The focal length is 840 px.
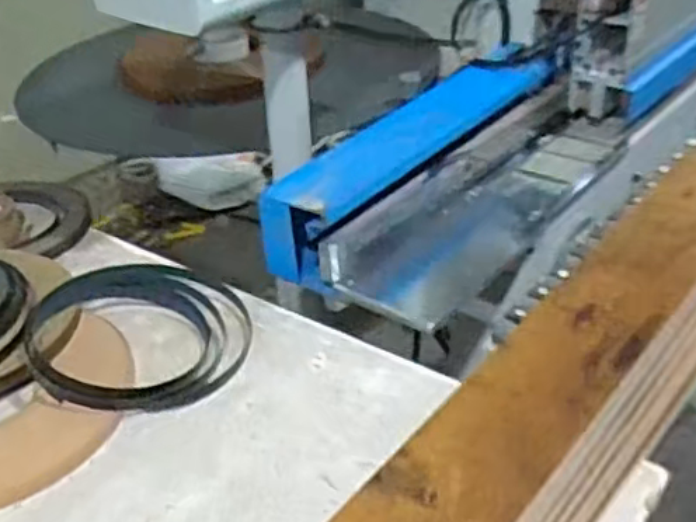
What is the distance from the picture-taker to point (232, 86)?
168.6 cm

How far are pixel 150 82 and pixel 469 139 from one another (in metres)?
0.747

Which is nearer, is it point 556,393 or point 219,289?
point 556,393

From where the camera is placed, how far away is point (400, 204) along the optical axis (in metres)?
1.039

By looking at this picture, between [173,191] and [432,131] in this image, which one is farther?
[173,191]

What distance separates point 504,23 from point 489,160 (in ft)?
0.904

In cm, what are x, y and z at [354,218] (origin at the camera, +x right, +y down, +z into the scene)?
(0.7, -4.9, 97.6)

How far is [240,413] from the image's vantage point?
82.3cm

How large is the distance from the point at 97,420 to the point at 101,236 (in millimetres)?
367

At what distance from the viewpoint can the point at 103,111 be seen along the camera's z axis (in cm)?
160.6

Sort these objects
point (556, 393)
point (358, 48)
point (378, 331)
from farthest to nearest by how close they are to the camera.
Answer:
1. point (358, 48)
2. point (378, 331)
3. point (556, 393)

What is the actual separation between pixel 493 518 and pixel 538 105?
817 millimetres

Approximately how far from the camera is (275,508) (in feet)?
2.388

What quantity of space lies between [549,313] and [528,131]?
1.879ft

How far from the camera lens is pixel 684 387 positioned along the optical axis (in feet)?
2.680

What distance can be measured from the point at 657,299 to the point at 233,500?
1.336 ft

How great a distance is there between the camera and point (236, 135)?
172.1 cm

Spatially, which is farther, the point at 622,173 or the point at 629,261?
the point at 622,173

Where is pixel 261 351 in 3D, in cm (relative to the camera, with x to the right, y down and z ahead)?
(-9.3, 9.7, 90.1)

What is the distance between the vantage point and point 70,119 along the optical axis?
156.1 cm

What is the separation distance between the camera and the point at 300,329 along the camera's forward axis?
0.938 m

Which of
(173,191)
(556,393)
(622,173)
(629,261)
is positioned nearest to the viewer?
(556,393)

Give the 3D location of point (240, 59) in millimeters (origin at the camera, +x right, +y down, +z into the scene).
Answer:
(-211, -396, 1653)
